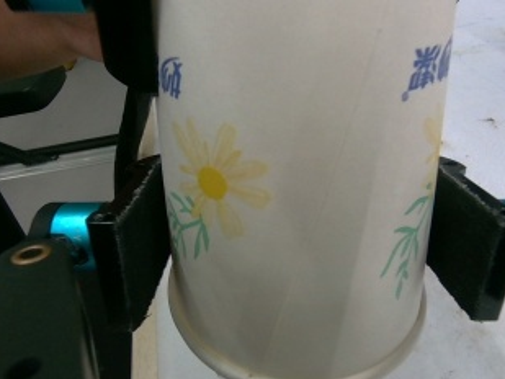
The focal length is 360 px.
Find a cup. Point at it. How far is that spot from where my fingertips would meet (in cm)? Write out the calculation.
Where the fingertips would meet: at (290, 222), depth ≈ 11.2 cm
Cup: at (293, 178), depth ≈ 7.0 cm
Ahead = object depth - fingertip depth = 7.0 - 11.2 = -4.2 cm
Right of the fingertips ≈ -0.3 cm
Down from the fingertips ≈ -1.2 cm
Total distance = sqrt(ahead^2 + right^2 + down^2) = sqrt((-4.2)^2 + (-0.3)^2 + (-1.2)^2) = 4.4 cm
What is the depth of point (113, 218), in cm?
7.8
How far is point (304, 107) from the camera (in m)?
0.066
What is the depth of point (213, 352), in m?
0.091
